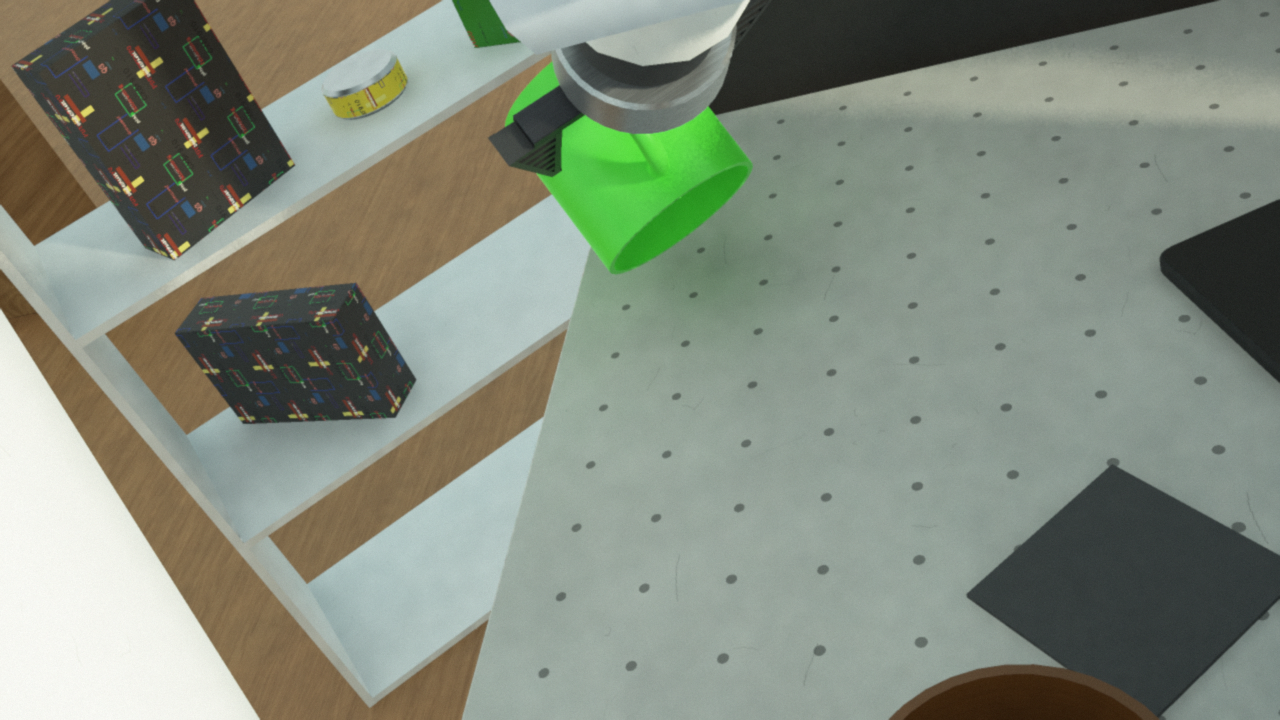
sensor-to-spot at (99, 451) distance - 84.7 inches
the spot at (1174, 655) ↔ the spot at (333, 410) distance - 44.8 inches
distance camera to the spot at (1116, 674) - 16.8 inches
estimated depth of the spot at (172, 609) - 8.0 inches
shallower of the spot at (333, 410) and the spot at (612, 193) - The spot at (612, 193)
